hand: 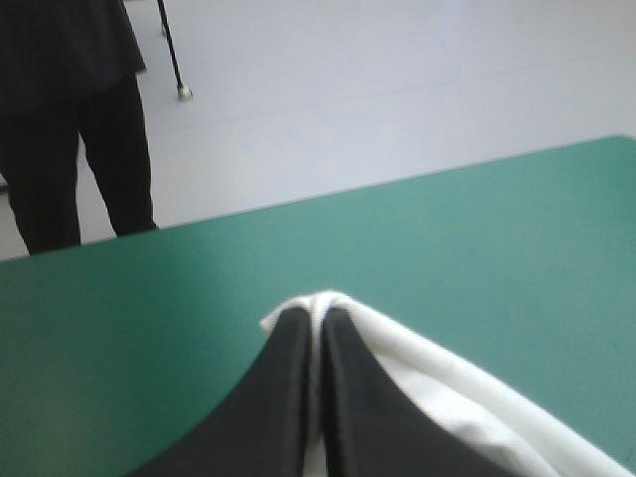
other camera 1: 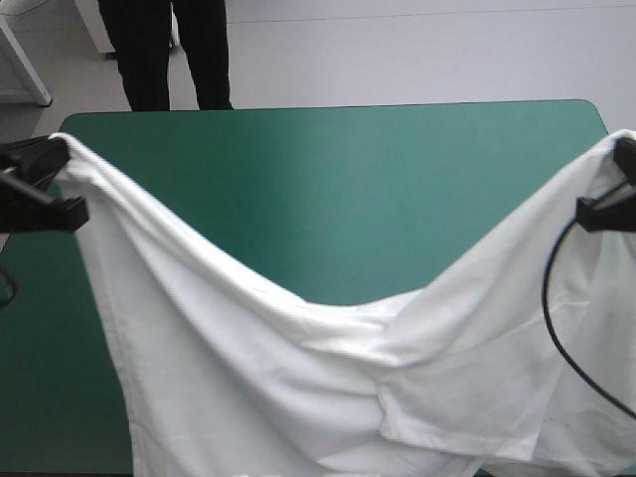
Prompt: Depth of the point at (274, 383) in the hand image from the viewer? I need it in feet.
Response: The point at (274, 383) in the hand image sits about 0.3 feet away.

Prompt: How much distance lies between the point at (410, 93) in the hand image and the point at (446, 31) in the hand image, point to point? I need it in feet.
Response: Straight line: 2.6 feet.

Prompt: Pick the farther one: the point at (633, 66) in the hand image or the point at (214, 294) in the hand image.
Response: The point at (633, 66) in the hand image.

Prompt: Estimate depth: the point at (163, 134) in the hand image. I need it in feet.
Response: Estimated at 7.8 feet.

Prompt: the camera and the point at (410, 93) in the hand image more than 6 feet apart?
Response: Yes

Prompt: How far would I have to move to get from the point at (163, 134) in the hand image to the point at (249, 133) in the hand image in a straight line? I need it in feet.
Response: Roughly 1.4 feet.

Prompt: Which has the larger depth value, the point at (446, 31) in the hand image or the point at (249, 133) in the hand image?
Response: Looks like the point at (446, 31) in the hand image.

